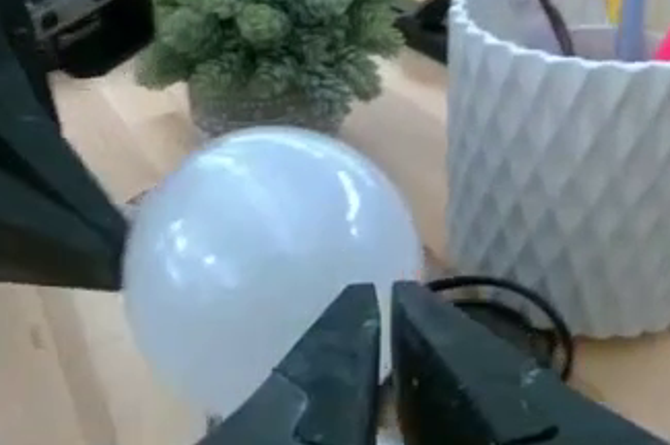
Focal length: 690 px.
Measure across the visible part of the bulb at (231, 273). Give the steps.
Real size ≈ 5.6 cm
Edges: (125, 300), (415, 227)
Size in the image = √((415 - 125)² + (300 - 227)²) = 299 px
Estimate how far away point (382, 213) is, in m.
0.127
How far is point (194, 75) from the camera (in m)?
0.335
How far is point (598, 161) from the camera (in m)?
0.212
